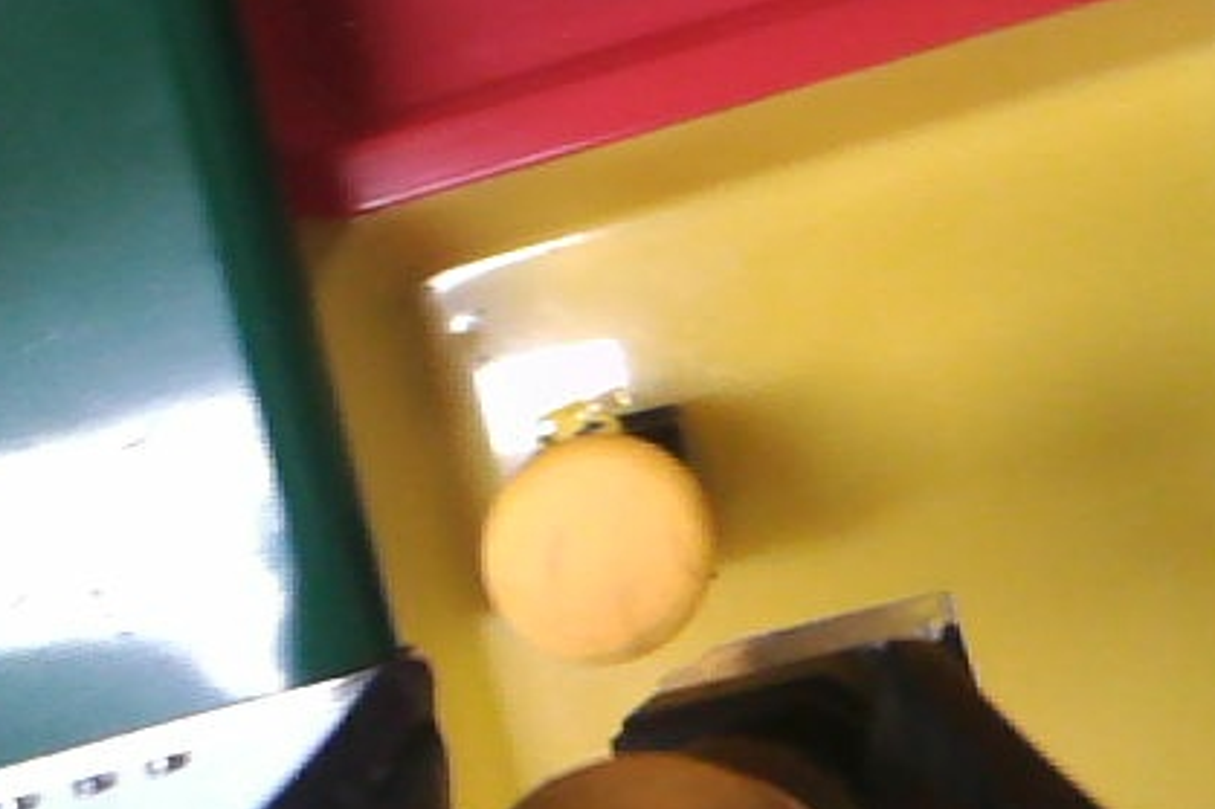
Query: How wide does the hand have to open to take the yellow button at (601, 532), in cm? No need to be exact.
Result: 4
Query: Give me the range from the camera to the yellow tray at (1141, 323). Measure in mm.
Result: 297
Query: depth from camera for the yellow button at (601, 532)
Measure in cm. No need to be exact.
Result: 23
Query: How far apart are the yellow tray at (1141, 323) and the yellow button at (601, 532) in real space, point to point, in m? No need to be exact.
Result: 0.13
